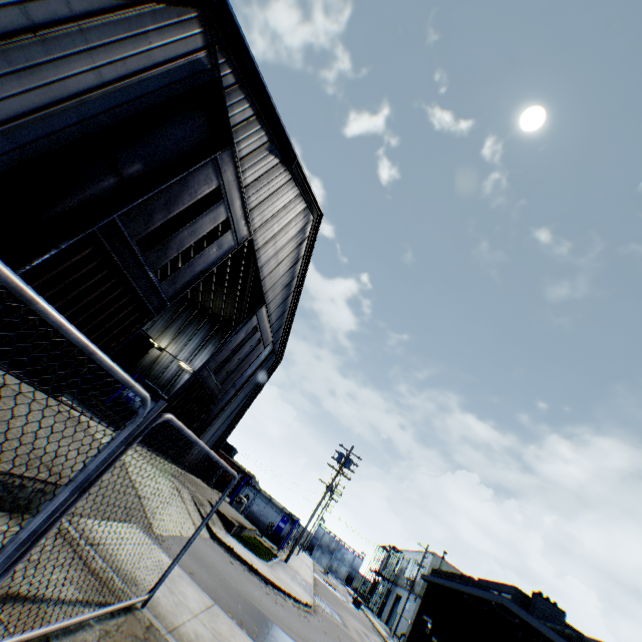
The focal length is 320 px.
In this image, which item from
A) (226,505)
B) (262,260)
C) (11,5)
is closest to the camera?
(11,5)

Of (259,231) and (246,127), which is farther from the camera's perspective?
(259,231)

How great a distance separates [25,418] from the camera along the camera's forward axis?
22.2 ft

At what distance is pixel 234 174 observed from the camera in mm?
13406

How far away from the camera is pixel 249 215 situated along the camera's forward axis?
50.3 feet

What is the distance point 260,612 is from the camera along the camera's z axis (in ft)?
31.6

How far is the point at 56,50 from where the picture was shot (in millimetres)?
7309

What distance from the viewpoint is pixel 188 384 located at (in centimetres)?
1805

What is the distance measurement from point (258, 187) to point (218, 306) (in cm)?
1666

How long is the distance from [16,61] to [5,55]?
0.18 meters

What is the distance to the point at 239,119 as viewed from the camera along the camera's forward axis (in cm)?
1252

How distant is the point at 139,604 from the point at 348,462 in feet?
79.4

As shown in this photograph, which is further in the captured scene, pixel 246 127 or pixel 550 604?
pixel 550 604

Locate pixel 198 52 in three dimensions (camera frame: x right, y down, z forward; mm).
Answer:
(-3822, -8346, 9984)

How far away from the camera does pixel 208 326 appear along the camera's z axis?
30.2m

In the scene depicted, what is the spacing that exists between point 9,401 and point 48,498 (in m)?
3.36

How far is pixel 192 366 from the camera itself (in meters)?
28.8

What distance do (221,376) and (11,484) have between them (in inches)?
651

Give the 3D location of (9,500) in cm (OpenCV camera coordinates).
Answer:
(-434, 249, 447)

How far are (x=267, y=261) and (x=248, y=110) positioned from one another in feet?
26.3

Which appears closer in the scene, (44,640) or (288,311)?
(44,640)

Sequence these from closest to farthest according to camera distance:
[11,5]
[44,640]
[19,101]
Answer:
[44,640] → [11,5] → [19,101]

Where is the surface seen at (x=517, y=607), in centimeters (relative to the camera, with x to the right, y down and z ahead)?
(1055, 1540, 1727)
